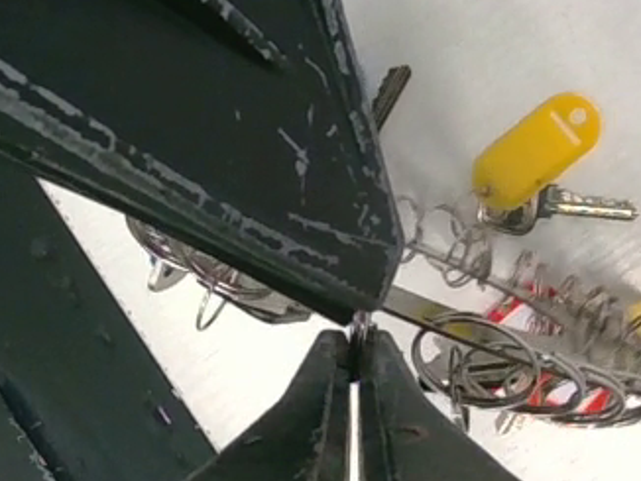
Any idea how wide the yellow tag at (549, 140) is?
The real width of the yellow tag at (549, 140) is roughly 2.2 cm.
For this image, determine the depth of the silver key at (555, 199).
The camera sees the silver key at (555, 199) at a depth of 28.9 cm.
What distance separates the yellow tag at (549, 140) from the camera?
The distance between the lens and the yellow tag at (549, 140) is 28.7 cm.
